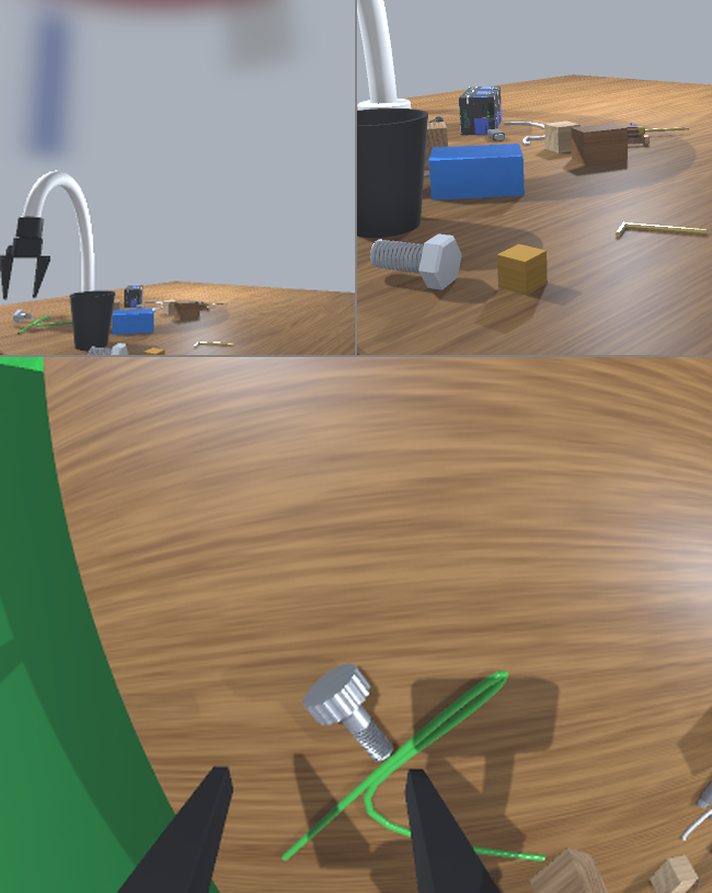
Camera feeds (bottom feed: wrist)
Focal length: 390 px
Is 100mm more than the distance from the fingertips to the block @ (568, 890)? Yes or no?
No.

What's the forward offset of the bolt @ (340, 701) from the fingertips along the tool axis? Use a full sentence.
Along the tool axis, the bolt @ (340, 701) sits beyond the tool tip by 31mm.

